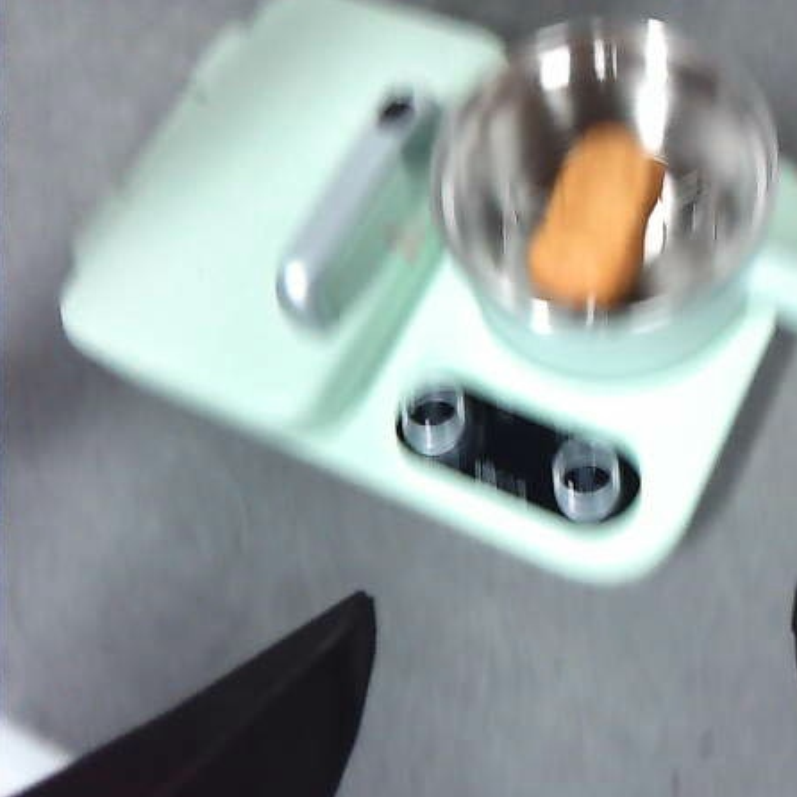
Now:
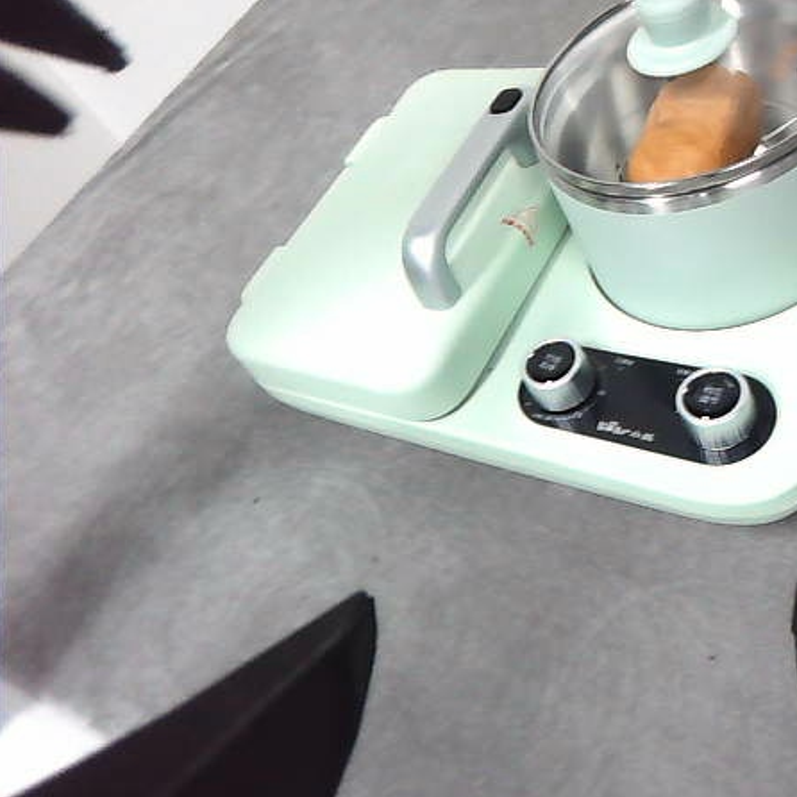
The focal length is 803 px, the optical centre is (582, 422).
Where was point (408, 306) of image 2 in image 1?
[275, 324]
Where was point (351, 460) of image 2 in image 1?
[206, 428]
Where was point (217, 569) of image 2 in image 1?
[63, 533]
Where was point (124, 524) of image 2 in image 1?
out of view
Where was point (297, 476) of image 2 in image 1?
[145, 437]
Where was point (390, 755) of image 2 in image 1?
hidden
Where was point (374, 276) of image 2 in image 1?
[236, 266]
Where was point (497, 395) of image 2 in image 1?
[372, 419]
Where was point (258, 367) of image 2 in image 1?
[101, 348]
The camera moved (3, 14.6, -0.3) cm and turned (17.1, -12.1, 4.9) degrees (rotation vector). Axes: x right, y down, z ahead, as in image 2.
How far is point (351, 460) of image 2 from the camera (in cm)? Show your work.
Same point in image 1: (206, 428)
Lens distortion: small
Without the rotation = (206, 428) rotated by (-17.1, 12.1, -4.9) degrees = (396, 692)
Parallax in y = 692 - 460 = 232 px
Pixels from centre = 692 - 422 = 270 px
Depth = (focal length × move down - pixels from centre × move ahead) / parallax = (803 × 14.6 - 270 × (-0.3)) / 232 = (11723.8 - (-81)) / 232 = 11804.8 / 232 = 50.9 cm
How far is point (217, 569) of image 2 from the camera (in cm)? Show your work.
Same point in image 1: (63, 533)
Lens distortion: small
Without the rotation = (63, 533) rotated by (-17.1, 12.1, -4.9) degrees = (263, 807)
Parallax in y = 807 - 569 = 238 px
Pixels from centre = 807 - 422 = 385 px
Depth = (focal length × move down - pixels from centre × move ahead) / parallax = (803 × 14.6 - 385 × (-0.3)) / 238 = (11723.8 - (-115.5)) / 238 = 11839.3 / 238 = 49.7 cm
